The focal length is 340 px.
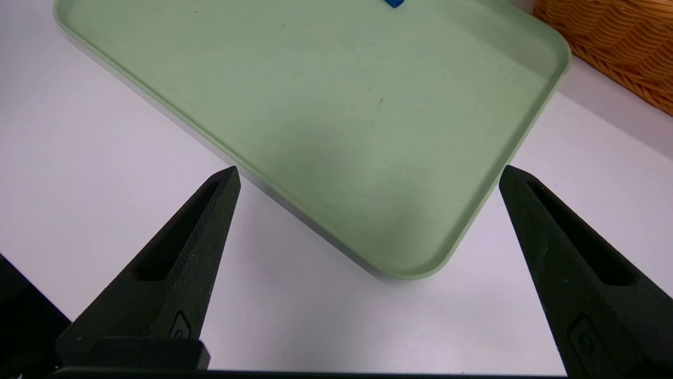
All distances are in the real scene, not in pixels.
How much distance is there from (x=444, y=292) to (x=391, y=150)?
0.11m

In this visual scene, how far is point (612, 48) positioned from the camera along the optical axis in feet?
0.91

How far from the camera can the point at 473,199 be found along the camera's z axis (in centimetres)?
25.3

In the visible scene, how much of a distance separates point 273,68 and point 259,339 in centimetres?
20.9

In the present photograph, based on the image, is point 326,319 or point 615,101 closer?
point 326,319

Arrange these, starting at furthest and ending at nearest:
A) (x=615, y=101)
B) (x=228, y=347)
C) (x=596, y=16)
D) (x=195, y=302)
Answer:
(x=615, y=101)
(x=596, y=16)
(x=228, y=347)
(x=195, y=302)

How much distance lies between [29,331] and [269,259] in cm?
16.6

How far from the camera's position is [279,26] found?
11.78 inches

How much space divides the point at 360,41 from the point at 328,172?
12.7 centimetres

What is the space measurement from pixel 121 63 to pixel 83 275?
0.17 m

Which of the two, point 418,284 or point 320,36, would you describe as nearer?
point 418,284

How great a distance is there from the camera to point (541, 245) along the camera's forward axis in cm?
9.0

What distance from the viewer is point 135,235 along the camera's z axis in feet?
0.77

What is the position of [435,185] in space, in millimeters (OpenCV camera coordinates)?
(72, -5, 256)

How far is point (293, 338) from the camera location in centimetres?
21.7

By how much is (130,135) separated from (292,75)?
13.5cm

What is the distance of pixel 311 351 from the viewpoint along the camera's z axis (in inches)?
8.49

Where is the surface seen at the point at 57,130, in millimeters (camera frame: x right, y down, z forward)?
(-216, -48, 259)

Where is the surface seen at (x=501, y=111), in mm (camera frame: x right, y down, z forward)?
(134, -66, 281)

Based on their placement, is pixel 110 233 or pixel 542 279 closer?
pixel 542 279

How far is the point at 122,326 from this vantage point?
0.199 ft

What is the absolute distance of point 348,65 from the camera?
288 mm

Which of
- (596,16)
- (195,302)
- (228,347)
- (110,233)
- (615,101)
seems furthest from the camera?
(615,101)
